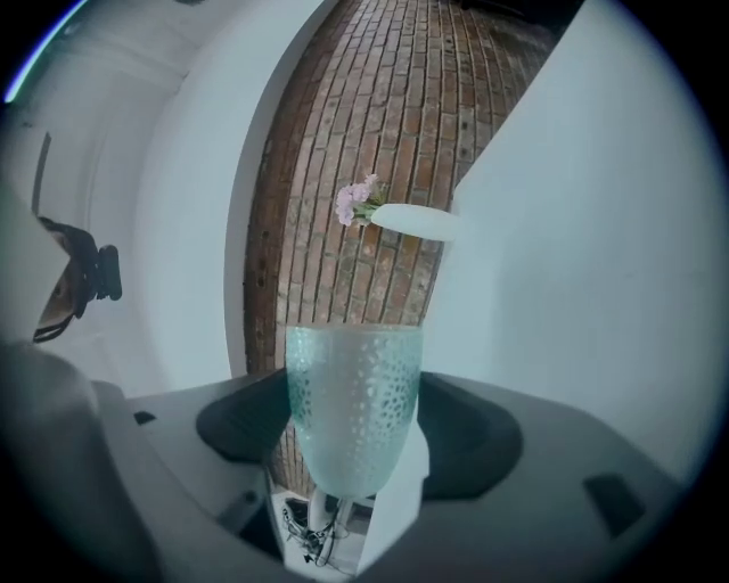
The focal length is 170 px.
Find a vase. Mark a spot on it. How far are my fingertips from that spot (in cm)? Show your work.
Where the fingertips would meet: at (348, 371), depth ~ 10.7 cm
Vase: at (411, 219), depth ~ 36.3 cm
Forward = object depth - fingertip depth = 36.3 - 10.7 = 25.6 cm
Right of the fingertips ~ 12.6 cm
Down from the fingertips ~ -21.6 cm
Total distance = sqrt(forward**2 + right**2 + down**2) = sqrt(25.6**2 + 12.6**2 + (-21.6)**2) = 35.8 cm
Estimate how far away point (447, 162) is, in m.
0.395
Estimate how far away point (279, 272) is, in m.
0.601
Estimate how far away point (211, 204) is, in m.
0.463
